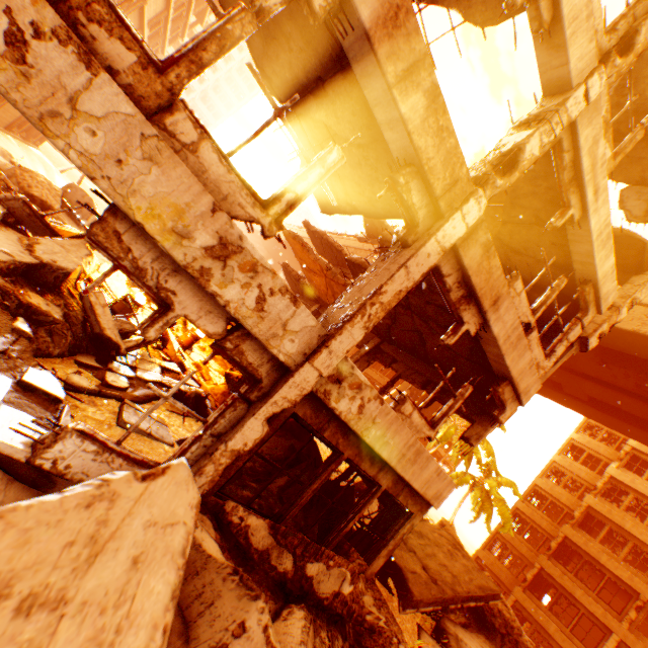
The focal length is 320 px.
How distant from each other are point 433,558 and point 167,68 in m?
11.6

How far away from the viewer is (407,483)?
6.36m

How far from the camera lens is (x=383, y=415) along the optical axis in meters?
5.24

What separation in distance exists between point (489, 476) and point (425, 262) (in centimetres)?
2594

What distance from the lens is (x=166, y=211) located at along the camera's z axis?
300 centimetres

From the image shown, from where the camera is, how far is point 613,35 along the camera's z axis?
5.18 meters

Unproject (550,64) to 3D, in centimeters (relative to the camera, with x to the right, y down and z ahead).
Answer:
(344, -395, 493)

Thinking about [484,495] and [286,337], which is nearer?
[286,337]

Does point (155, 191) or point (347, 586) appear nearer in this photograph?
point (155, 191)

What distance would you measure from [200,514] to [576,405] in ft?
94.4

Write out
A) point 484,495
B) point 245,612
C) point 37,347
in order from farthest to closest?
point 484,495, point 37,347, point 245,612

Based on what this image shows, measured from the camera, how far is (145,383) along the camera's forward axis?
22.9ft

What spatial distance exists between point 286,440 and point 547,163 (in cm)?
830

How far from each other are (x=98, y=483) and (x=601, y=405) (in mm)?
29457

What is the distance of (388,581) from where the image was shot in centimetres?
855

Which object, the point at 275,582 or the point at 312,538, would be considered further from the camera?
the point at 312,538

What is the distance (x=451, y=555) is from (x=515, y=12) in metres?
12.4

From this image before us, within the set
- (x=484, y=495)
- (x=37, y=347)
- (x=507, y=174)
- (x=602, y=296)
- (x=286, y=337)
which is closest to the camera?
(x=286, y=337)

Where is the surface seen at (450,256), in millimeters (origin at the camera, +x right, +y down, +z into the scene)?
(1941, -1037, 4988)

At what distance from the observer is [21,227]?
7.46m

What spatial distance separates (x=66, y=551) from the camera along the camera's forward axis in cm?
212

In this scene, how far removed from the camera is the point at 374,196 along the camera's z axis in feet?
19.6

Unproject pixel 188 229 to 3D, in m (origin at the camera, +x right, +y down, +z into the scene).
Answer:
(-1.30, -0.91, 3.13)
